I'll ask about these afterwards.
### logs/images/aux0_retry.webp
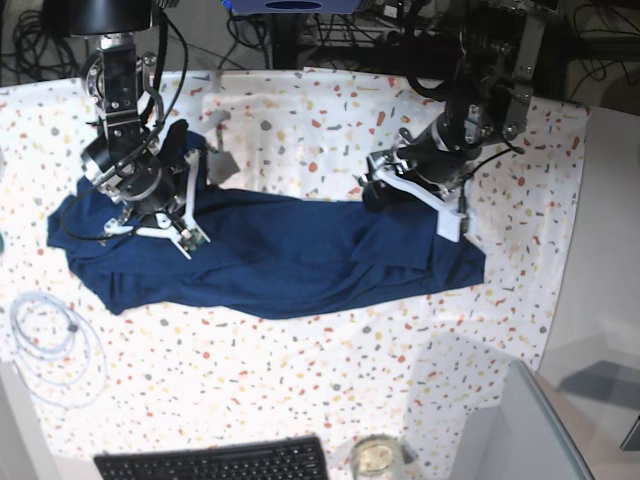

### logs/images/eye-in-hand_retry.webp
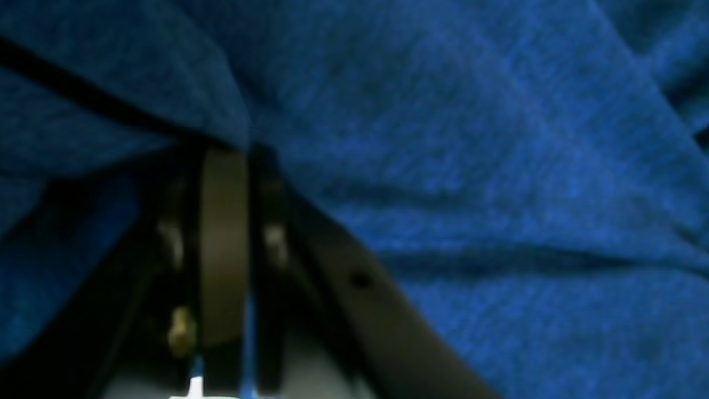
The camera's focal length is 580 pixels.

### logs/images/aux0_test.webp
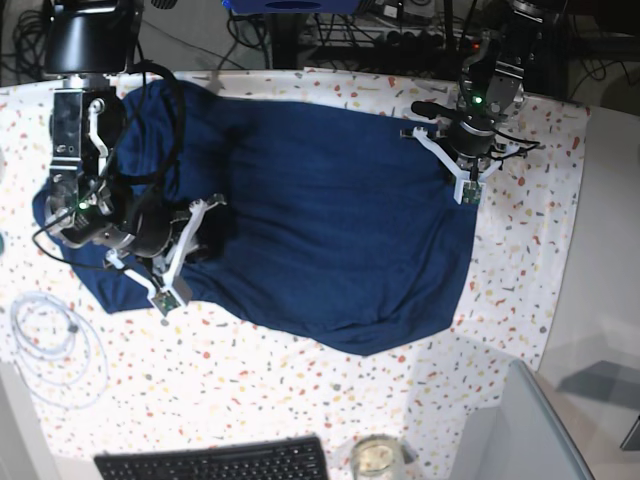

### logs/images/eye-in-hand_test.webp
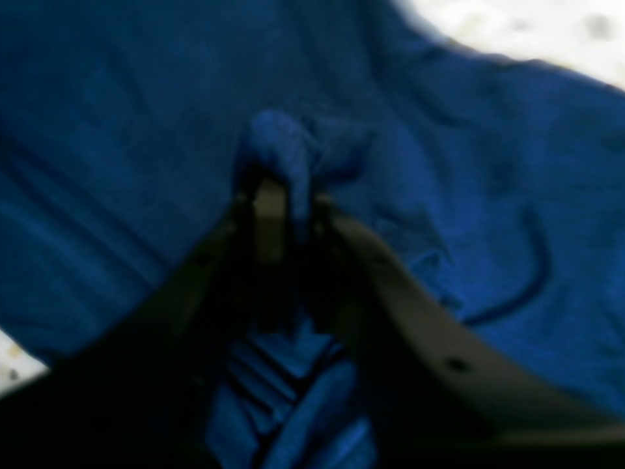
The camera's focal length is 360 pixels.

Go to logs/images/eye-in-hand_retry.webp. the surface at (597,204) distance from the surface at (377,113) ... 65 mm
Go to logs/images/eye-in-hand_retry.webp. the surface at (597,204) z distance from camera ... 160 mm
